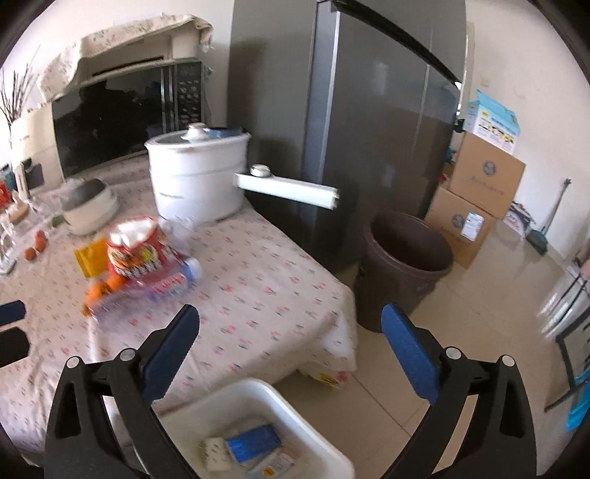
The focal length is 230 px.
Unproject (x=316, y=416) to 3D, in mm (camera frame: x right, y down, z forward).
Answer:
(62, 415, 427)

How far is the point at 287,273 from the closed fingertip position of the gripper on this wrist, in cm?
24.4

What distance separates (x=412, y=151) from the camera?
0.66m

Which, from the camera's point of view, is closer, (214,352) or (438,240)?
(214,352)

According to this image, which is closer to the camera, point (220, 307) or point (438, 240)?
point (220, 307)

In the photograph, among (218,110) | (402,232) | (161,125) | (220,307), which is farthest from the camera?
(218,110)

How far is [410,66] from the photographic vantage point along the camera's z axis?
0.43m

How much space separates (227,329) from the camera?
27.3 centimetres

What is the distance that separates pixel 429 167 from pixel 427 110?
0.946ft

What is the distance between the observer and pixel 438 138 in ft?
2.42

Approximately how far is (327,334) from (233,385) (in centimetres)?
16.6

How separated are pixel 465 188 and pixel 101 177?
137.9 cm

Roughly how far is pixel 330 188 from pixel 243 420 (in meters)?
0.52

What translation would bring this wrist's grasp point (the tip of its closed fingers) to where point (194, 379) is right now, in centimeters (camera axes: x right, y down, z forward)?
(-11.0, 11.8, 7.9)

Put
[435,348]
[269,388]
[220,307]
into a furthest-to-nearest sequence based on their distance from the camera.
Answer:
[220,307], [269,388], [435,348]

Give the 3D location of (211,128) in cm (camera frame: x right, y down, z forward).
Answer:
(-17.5, -25.5, 43.3)

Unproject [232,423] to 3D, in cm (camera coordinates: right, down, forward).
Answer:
(-12.3, 38.1, 35.7)

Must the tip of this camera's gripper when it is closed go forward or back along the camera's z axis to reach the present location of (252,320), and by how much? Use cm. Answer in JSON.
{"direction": "forward", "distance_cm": 16.1}

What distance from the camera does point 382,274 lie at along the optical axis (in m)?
0.50

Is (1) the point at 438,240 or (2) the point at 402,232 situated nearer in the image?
(1) the point at 438,240

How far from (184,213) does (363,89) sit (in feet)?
1.57

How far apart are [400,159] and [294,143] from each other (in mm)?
367

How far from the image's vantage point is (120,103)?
37.9cm

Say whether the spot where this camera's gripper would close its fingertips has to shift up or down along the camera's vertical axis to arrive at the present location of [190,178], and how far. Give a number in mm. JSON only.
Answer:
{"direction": "up", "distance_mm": 160}

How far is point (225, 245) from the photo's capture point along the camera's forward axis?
420 millimetres

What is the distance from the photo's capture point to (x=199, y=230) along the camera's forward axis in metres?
0.45

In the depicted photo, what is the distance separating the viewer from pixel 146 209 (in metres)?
0.50
